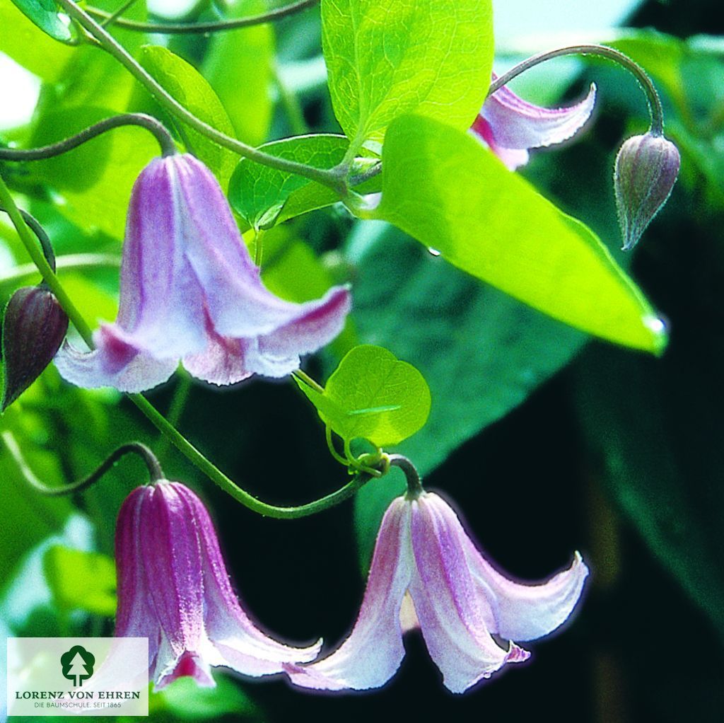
If I'm looking through this camera, how far away is the recurved petal at pixel column 452, row 599?
Answer: Roughly 23 cm from the viewpoint.
What is the direct line distance between the dark purple bud at pixel column 643, row 182 and the clematis flower at pixel column 441, row 605?
Answer: About 6 cm apart.
Which one is closer to the lens, the dark purple bud at pixel column 643, row 182 or the spot at column 476, row 30, in this image?
Answer: The spot at column 476, row 30 is closer to the camera.
What's the z-distance of the spot at column 417, row 446 from the camera?
Answer: Looks like 31 cm.
Based on this photo, what's the distance between the spot at column 381, row 112 and the recurved petal at pixel column 452, row 599?
Answer: Best guess: 7 cm.
How far does the camera sit from the clematis flower at pixel column 441, row 605?
Answer: That's 23 cm.
How far off is the spot at column 197, row 546 from whoever took this picture?
Answer: The spot at column 197, row 546 sits about 23 cm away.
Is the camera more than 33 cm away from the spot at column 381, row 112? (Y/N)
Answer: N
